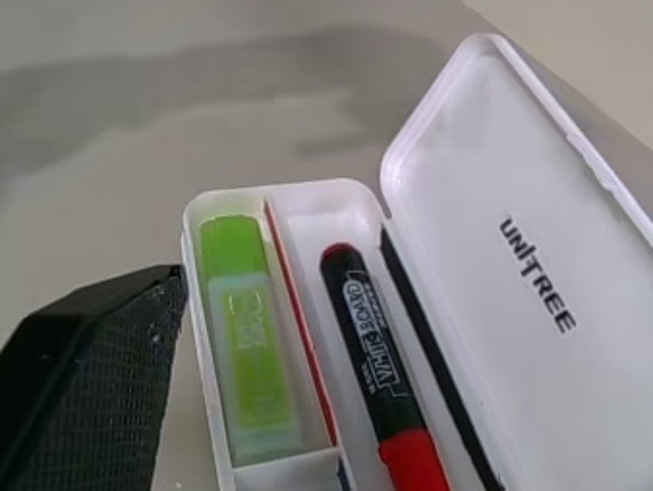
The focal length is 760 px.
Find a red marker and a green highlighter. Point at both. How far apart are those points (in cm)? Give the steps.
Red marker: pixel (408, 451), depth ≈ 25.8 cm
Green highlighter: pixel (263, 418), depth ≈ 27.4 cm
Offset across the image ≈ 5.2 cm
Depth offset = 27.4 - 25.8 = 1.6 cm
Distance = √(offset across the image² + depth offset²) = √(5.2² + 1.6²) = 5.4 cm
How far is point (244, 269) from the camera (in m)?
0.322
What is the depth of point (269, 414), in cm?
27.5
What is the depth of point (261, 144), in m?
0.410
